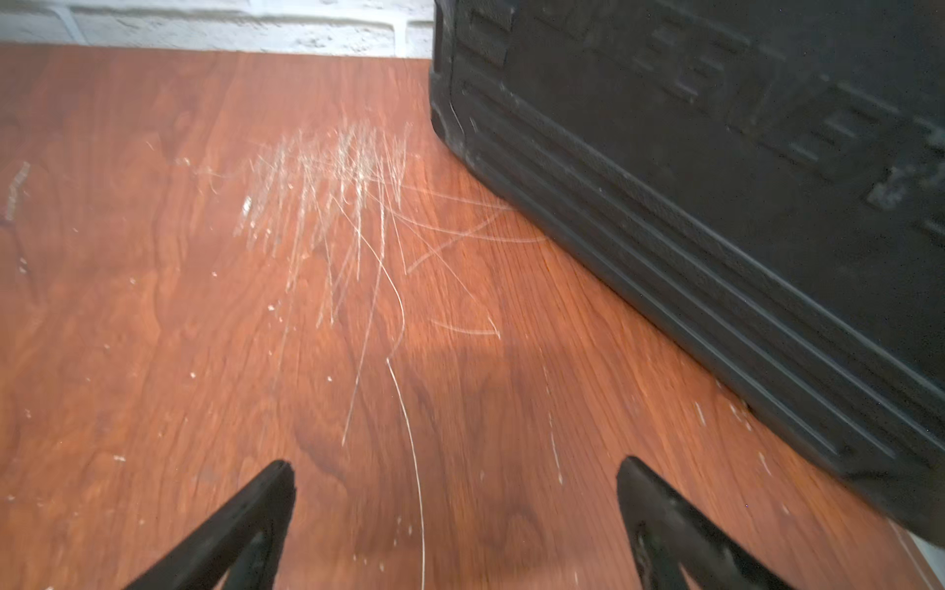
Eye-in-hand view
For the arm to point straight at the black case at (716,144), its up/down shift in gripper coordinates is 3.1 inches up.
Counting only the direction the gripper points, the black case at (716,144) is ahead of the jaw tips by 3.1 inches.
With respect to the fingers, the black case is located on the right.
